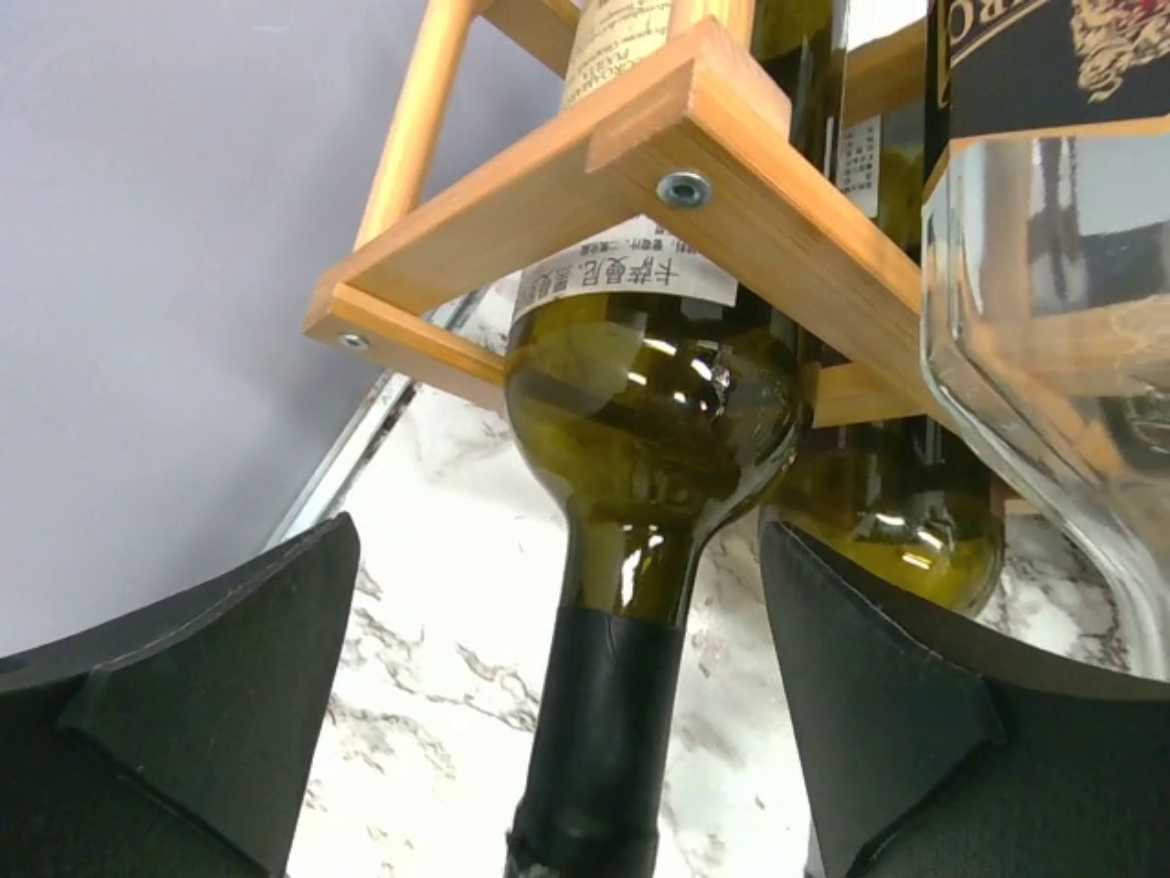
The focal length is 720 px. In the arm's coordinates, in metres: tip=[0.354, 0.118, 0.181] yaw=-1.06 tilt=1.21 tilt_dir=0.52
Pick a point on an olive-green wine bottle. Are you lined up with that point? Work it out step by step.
Olive-green wine bottle: pixel (896, 494)
Going straight down, the gripper lands at: (560, 544)
Offset right in the image ≈ 0.094 m
Offset up in the image ≈ 0.025 m
Image right, in the arm's axes = (cos(yaw), sin(yaw)) = (cos(-1.06), sin(-1.06)) = (0.489, -0.872)
Image up, in the arm's axes = (-sin(yaw), cos(yaw)) = (0.872, 0.489)
Move = offset right × image right + offset up × image up = 0.094 × (0.489, -0.872) + 0.025 × (0.872, 0.489) = (0.068, -0.070) m
New position = tip + move = (0.354, 0.118) + (0.068, -0.070) = (0.422, 0.048) m
Distance to move = √(0.068² + (-0.070)²) = 0.098 m
Lined up (within 0.02 m)? 0.098 ≥ 0.02, so no
